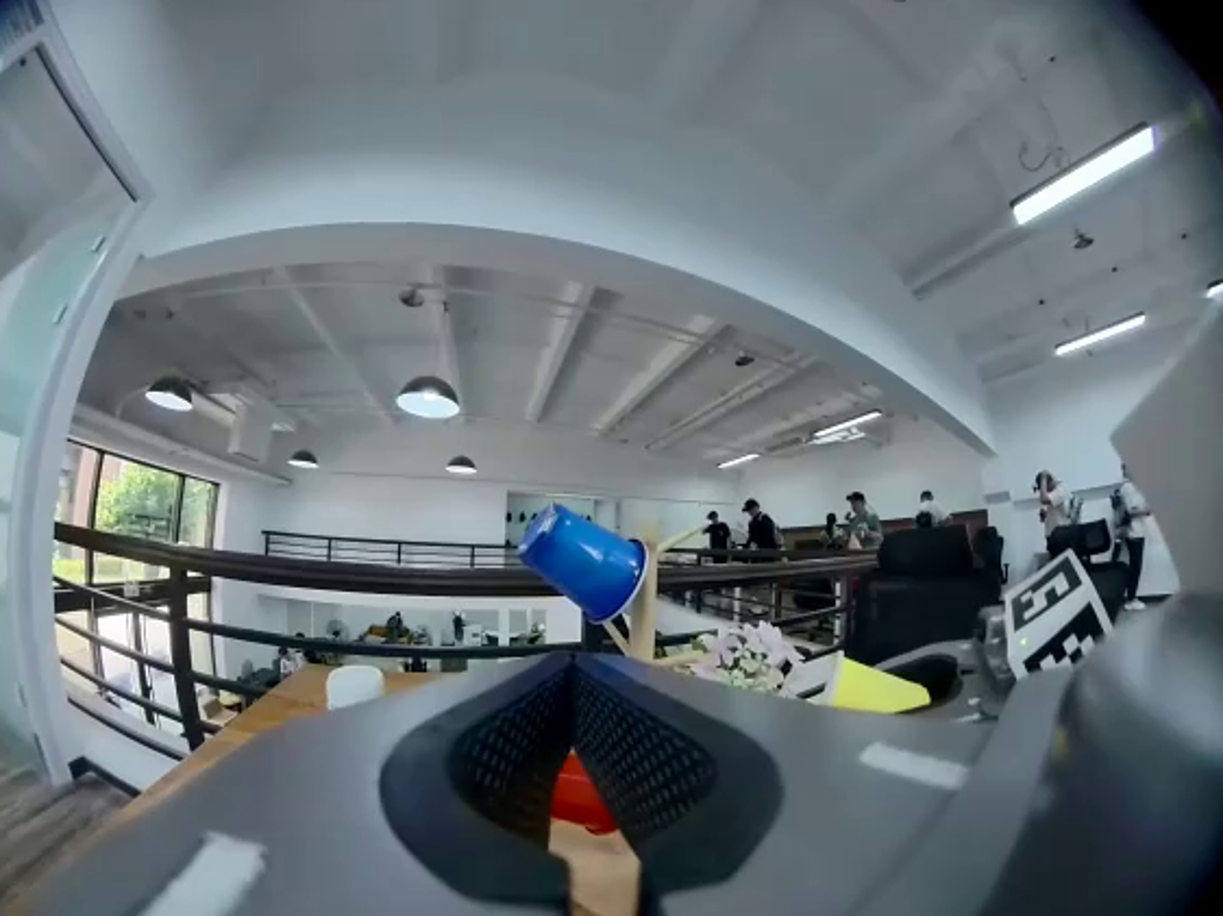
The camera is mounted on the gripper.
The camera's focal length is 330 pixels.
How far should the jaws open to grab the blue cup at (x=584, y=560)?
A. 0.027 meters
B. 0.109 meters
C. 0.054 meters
C.
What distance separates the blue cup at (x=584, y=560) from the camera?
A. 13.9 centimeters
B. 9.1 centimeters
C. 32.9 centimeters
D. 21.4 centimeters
D.
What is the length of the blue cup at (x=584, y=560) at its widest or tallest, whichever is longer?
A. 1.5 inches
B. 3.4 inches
B.
